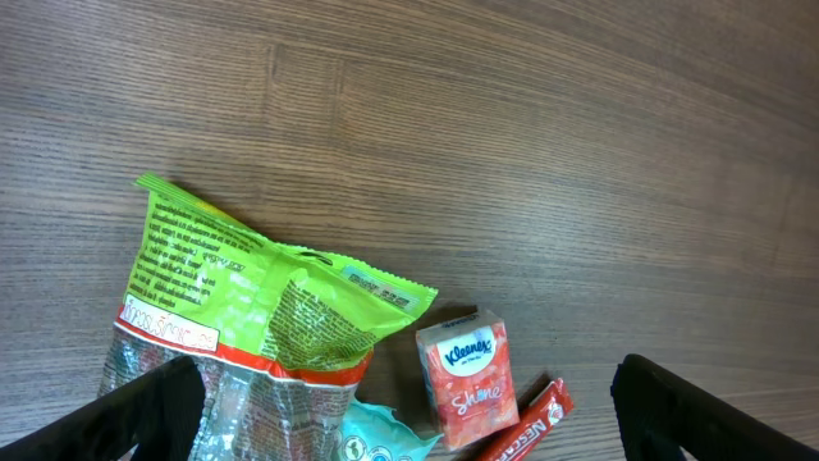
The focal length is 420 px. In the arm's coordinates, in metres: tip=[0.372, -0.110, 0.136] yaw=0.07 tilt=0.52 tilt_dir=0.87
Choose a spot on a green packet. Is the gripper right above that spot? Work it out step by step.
Green packet: at (251, 301)
Where the gripper would land: (323, 282)
Offset right in the image ≈ -0.031 m
Offset up in the image ≈ -0.006 m
Image right, in the arm's axes = (cos(yaw), sin(yaw)) = (cos(0.07), sin(0.07)) = (0.998, 0.070)
Image up, in the arm's axes = (-sin(yaw), cos(yaw)) = (-0.070, 0.998)
Move = offset right × image right + offset up × image up = -0.031 × (0.998, 0.070) + (-0.006) × (-0.070, 0.998) = (-0.031, -0.008) m
Goal = tip + move = (0.372, -0.110) + (-0.031, -0.008) = (0.341, -0.118) m
Length of the move = √((-0.031)² + (-0.008)²) = 0.032 m
Lined up (within 0.02 m)? 0.032 ≥ 0.02, so no
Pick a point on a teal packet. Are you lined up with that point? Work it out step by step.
Teal packet: at (379, 439)
Where the gripper would land: (323, 282)
Offset right in the image ≈ 0.032 m
Offset up in the image ≈ -0.096 m
Image right, in the arm's axes = (cos(yaw), sin(yaw)) = (cos(0.07), sin(0.07)) = (0.998, 0.070)
Image up, in the arm's axes = (-sin(yaw), cos(yaw)) = (-0.070, 0.998)
Move = offset right × image right + offset up × image up = 0.032 × (0.998, 0.070) + (-0.096) × (-0.070, 0.998) = (0.039, -0.094) m
Goal = tip + move = (0.372, -0.110) + (0.039, -0.094) = (0.411, -0.204) m
Length of the move = √(0.039² + (-0.094)²) = 0.102 m
Lined up (within 0.02 m)? 0.102 ≥ 0.02, so no
